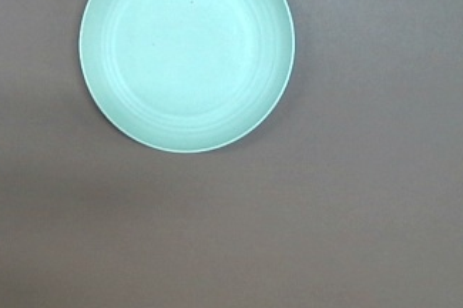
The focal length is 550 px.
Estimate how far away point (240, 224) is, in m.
0.63
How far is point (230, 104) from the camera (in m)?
0.60
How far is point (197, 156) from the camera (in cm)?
61.8
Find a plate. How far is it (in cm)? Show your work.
Pixel: (187, 23)
Edge pixels: (80, 43), (294, 43)
Apparent span = 294 − 80 = 214 px
Real span ≈ 22.6 cm
Distance from the camera = focal length × real span / apparent span = 550 × 22.6 / 214 = 58.1 cm
